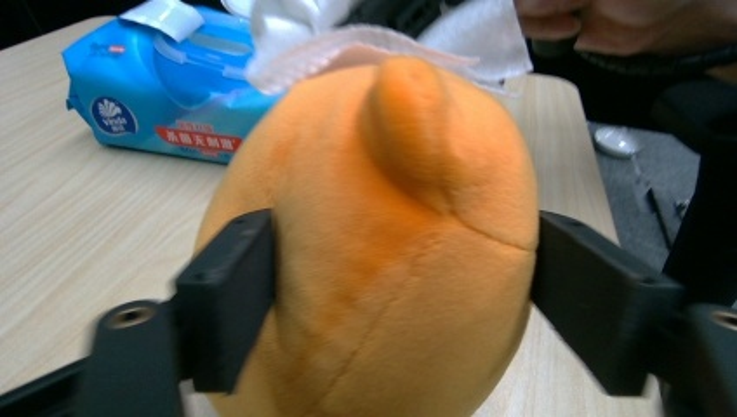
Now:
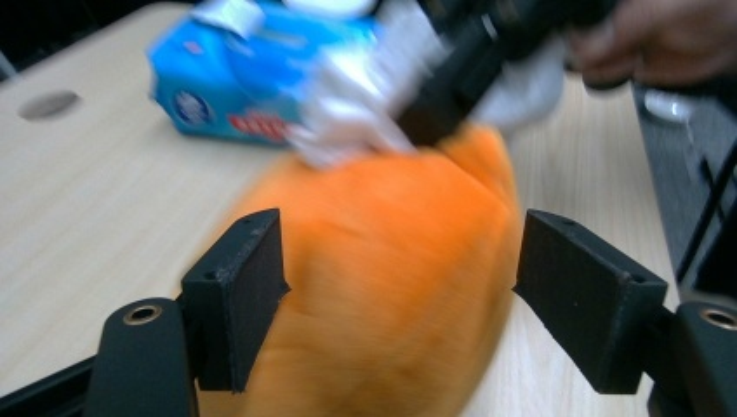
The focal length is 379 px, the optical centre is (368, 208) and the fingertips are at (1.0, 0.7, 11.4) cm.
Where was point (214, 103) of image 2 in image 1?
[139, 112]
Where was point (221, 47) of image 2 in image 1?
[149, 50]
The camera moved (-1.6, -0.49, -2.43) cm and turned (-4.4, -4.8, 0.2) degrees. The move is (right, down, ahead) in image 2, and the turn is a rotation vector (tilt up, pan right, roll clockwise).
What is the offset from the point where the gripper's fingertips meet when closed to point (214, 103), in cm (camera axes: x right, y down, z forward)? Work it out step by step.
In image 1: (139, 112)
Lens distortion: small
Corrected for the turn = (139, 112) rotated by (4.4, 4.8, -0.2) degrees = (176, 86)
Disparity in x = 176 − 214 = -38 px
Pixels from centre = 176 − 368 = -192 px
Depth = (focal length × move right − pixels from centre × move ahead) / disparity = (379 × (-1.6) − (-192) × (-2.43)) / (-38) = (-606.4 − 466.56) / (-38) = -1072.96 / (-38) = 28.2 cm
Right of the camera = (x − centre x) × depth / focal length = (214 − 368) × 28.2 / 379 = -11.5 cm
Down from the camera = (y − centre y) × depth / focal length = (103 − 208) × 28.2 / 379 = -7.8 cm
Offset = (right, down, depth) − fingertips = (-11.5, -7.8, 28.2) − (1.0, 0.7, 11.4) = (-12.5, -8.5, 16.8) cm
Between the fingers? no
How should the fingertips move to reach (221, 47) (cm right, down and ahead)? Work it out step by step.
In image 1: (149, 50)
Lens distortion: small
Corrected for the turn = (149, 50) rotated by (4.4, 4.8, -0.2) degrees = (182, 23)
Disparity in x = 182 − 221 = -39 px
Pixels from centre = 182 − 368 = -186 px
Depth = (focal length × move right − pixels from centre × move ahead) / disparity = (379 × (-1.6) − (-186) × (-2.43)) / (-39) = (-606.4 − 451.98) / (-39) = -1058.38 / (-39) = 27.1 cm
Right of the camera ≈ -10.6 cm
Down from the camera ≈ -11.7 cm
Offset = (right, down, depth) − fingertips = (-10.6, -11.7, 27.1) − (1.0, 0.7, 11.4) = (-11.6, -12.4, 15.7) cm
Between the fingers? no
